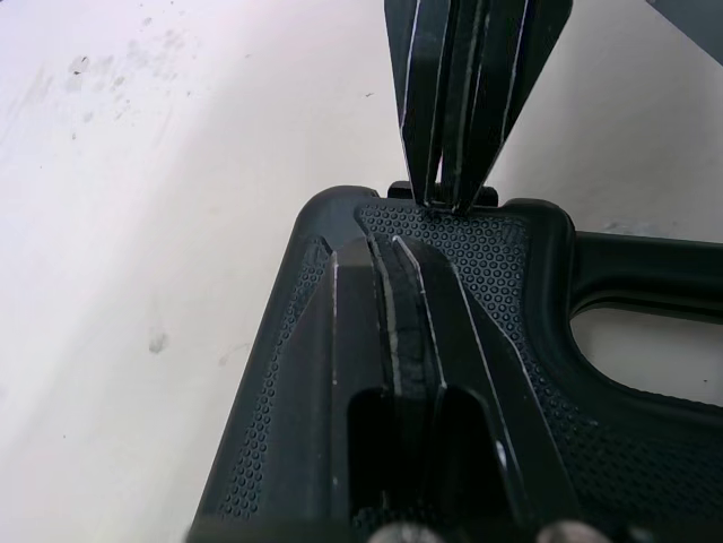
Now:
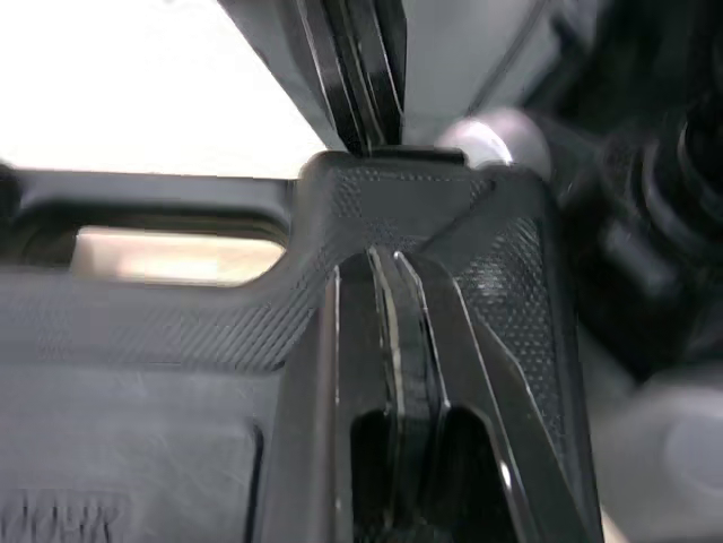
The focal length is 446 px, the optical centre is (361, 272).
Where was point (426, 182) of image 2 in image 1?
moved
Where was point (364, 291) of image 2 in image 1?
on the gripper
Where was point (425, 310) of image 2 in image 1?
on the gripper
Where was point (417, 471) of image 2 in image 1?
on the gripper
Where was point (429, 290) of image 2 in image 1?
on the gripper
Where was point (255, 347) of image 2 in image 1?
moved
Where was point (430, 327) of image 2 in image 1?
on the gripper
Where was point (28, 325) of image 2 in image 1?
out of view
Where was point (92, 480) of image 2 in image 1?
out of view
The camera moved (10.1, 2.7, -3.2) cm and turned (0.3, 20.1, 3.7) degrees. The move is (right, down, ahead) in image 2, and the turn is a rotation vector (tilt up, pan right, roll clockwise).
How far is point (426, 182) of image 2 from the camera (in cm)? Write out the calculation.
Match in image 1: it moved, so can't triangulate
Depth ≈ 12.2 cm
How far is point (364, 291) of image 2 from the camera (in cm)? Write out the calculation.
Match in image 1: it moves with the camera, so can't triangulate
Depth ≈ 7.2 cm
